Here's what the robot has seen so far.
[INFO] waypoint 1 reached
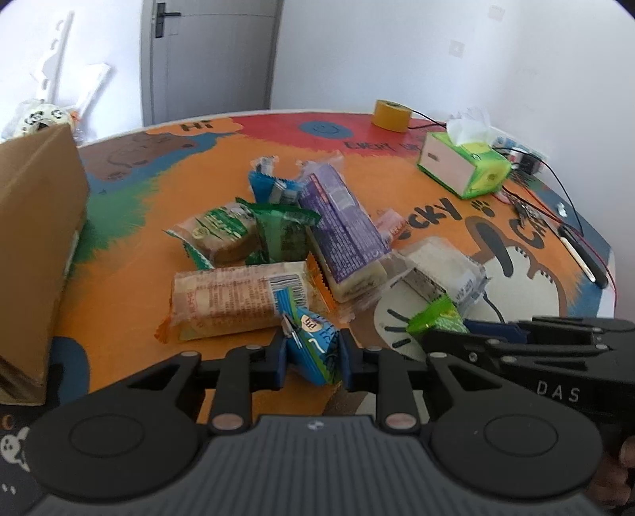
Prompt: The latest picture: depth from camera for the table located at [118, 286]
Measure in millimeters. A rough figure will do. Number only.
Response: 181

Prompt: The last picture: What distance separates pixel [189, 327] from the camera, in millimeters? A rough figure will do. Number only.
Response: 154

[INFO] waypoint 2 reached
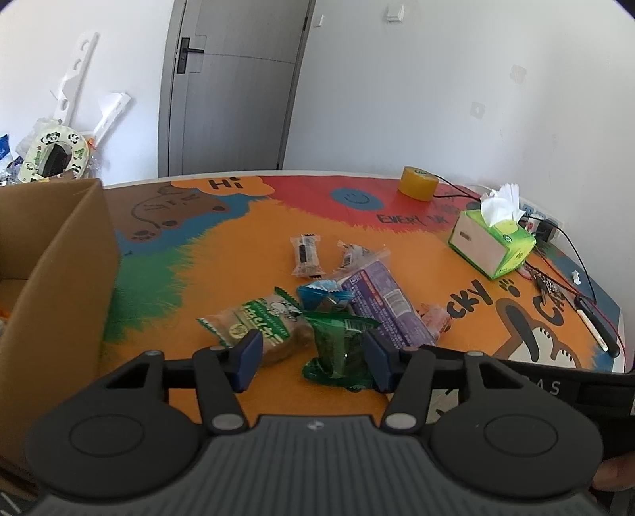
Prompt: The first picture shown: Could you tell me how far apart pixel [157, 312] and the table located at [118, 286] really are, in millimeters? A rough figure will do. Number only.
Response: 43

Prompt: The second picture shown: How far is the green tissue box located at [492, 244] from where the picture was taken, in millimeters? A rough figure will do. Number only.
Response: 346

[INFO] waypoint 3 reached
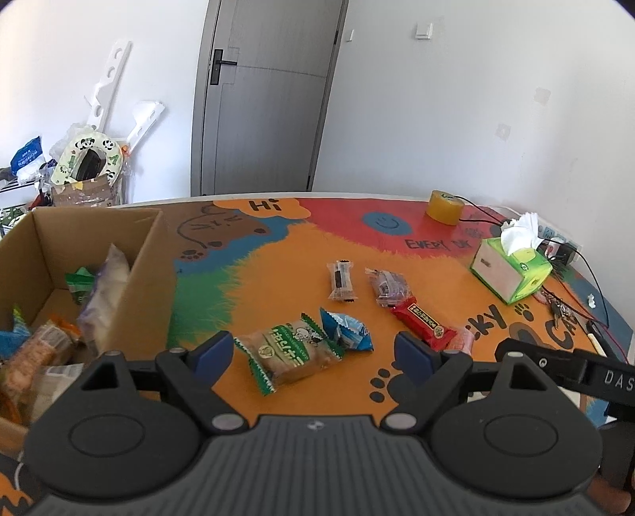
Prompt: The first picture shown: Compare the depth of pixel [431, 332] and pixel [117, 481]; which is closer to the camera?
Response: pixel [117, 481]

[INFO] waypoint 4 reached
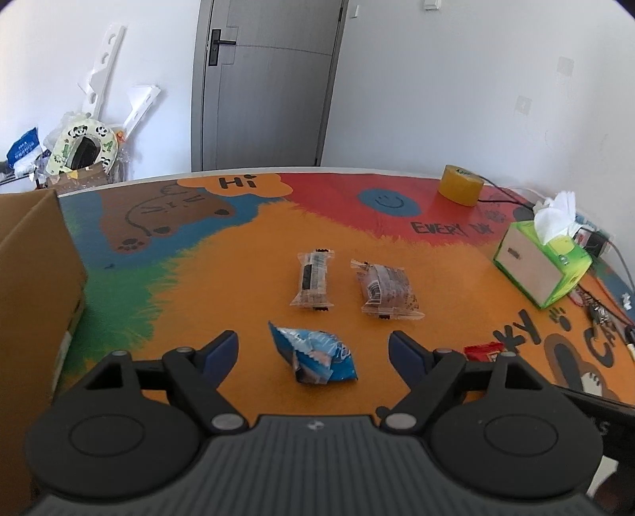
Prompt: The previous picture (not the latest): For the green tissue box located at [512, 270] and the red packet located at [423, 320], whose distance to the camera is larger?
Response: green tissue box

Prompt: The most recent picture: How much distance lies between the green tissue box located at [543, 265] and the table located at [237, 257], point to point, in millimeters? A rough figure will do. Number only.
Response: 320

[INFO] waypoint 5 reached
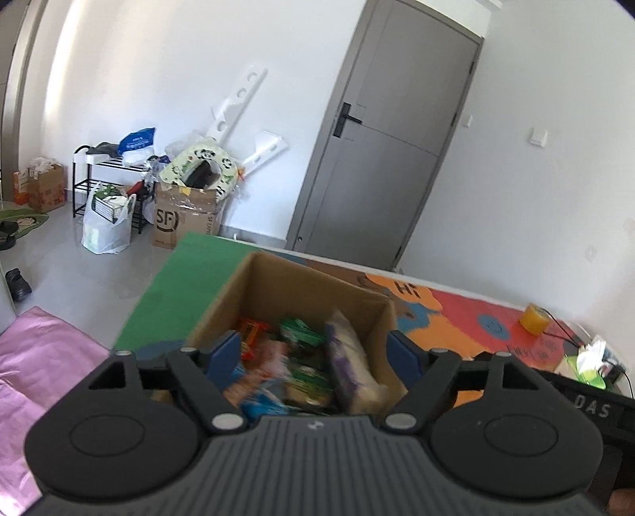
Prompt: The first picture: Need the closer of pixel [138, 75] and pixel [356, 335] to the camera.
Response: pixel [356, 335]

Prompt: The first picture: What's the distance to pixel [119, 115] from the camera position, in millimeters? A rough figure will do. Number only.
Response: 1300

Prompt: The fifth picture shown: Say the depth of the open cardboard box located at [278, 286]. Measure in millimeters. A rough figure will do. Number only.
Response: 304

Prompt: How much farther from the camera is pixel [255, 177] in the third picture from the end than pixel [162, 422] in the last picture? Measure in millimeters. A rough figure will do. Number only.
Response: 1867

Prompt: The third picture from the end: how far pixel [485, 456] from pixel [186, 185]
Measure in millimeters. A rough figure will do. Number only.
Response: 1983

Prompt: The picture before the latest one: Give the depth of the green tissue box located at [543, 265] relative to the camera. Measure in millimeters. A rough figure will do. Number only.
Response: 251

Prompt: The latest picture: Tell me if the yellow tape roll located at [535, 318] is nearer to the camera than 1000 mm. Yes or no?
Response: Yes.

